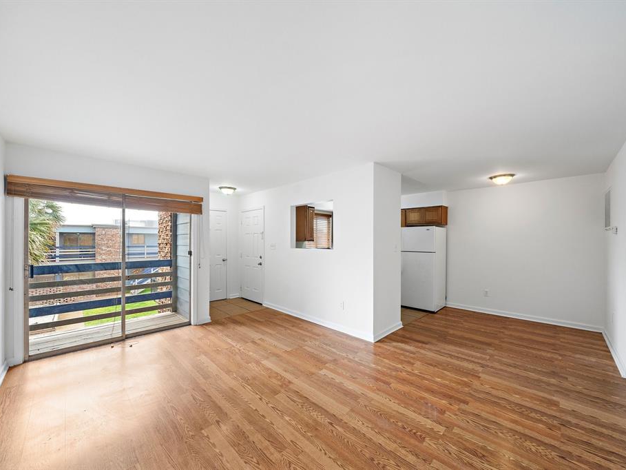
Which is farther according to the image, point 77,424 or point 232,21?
point 77,424

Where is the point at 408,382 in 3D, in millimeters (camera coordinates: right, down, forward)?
(974, 1497, 2741)

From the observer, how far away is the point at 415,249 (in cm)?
562

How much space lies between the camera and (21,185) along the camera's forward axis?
3.19 metres

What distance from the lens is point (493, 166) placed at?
3857mm

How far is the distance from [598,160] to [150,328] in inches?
270

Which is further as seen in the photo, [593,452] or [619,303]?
[619,303]

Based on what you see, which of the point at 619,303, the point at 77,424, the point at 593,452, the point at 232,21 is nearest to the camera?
the point at 232,21

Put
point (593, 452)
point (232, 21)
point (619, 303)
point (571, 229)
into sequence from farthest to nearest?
point (571, 229) > point (619, 303) > point (593, 452) > point (232, 21)

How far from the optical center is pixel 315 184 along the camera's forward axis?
15.6ft

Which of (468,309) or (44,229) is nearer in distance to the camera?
(44,229)

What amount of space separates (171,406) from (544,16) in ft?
11.9

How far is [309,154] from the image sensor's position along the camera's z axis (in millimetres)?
3503

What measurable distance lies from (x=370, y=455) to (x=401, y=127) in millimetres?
2694

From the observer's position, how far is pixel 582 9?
1.24 metres

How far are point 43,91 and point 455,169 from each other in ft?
15.2

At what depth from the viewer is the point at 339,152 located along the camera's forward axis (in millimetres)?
3413

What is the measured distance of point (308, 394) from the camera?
8.29 ft

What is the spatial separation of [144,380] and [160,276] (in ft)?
6.87

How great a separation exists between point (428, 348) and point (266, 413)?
2343mm

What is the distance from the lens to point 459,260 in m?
5.66

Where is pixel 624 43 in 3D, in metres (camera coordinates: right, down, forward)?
(1.73, -1.06, 1.45)

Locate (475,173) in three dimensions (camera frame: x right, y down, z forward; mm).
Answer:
(2601, -984, 4256)
